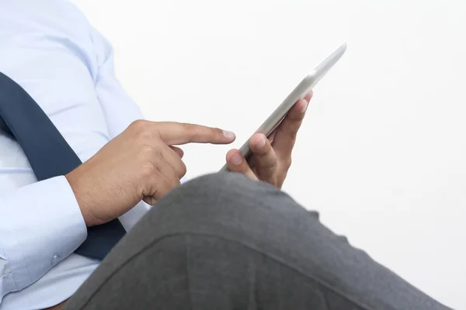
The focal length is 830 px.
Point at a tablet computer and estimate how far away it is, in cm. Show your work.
Location: (293, 98)
Edge pixels: (220, 170), (345, 43)
Span in pixels = √((345 − 220)² + (170 − 43)²) = 178 px
Actual span ≈ 19.5 cm
Distance from the camera = focal length × actual span / span in pixels = 830 × 19.5 / 178 = 90.9 cm
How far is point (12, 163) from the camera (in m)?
0.952
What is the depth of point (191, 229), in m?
0.688
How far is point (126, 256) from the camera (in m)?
0.697
